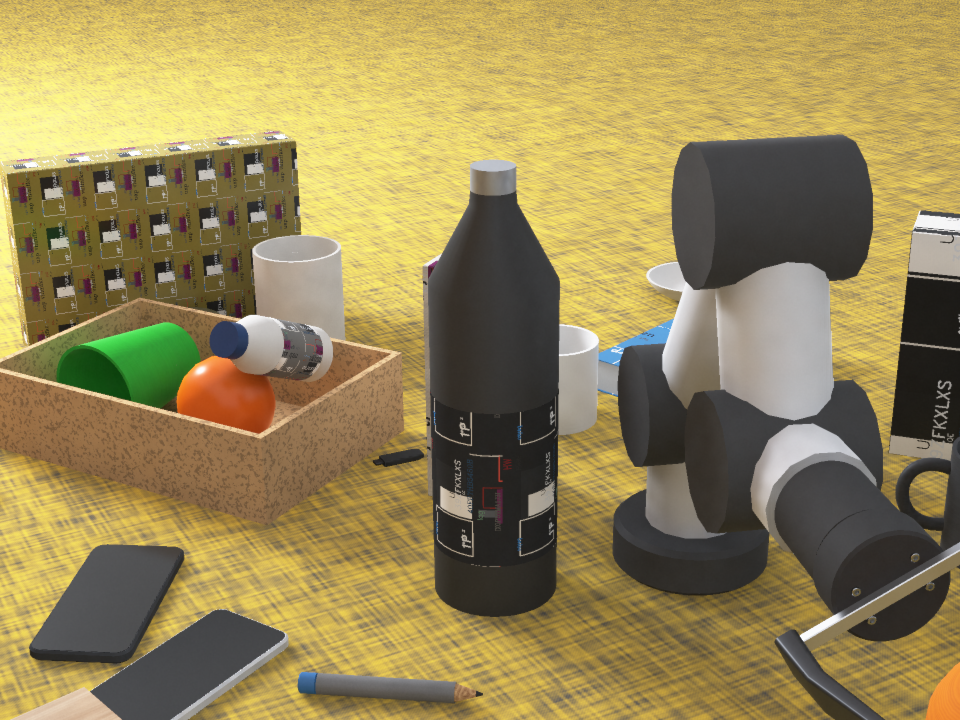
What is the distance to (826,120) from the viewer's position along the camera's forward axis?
7.921ft

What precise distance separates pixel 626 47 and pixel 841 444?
231.0 centimetres

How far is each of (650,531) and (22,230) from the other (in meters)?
0.72

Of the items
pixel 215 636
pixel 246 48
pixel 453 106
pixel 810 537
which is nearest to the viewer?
pixel 810 537

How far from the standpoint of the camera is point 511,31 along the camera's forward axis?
3234mm

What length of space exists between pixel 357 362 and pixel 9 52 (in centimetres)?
205.7

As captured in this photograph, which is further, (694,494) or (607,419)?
(607,419)

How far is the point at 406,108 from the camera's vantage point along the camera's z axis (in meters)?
2.53

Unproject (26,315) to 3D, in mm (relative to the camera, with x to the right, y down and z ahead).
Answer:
(-449, -44, 1453)

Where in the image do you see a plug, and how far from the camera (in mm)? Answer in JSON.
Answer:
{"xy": [399, 457], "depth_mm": 1247}

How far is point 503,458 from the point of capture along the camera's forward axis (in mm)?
978

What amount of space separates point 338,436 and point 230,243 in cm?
38.0

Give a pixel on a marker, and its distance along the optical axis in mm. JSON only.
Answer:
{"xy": [384, 687], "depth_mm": 928}

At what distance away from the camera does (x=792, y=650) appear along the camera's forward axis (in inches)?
28.43

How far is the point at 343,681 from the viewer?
0.93 metres

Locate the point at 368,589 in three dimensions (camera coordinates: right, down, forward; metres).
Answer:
(-0.080, 0.166, 1.059)

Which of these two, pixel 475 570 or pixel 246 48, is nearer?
pixel 475 570

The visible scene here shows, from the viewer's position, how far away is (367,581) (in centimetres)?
107.0

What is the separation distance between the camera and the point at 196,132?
2.38m
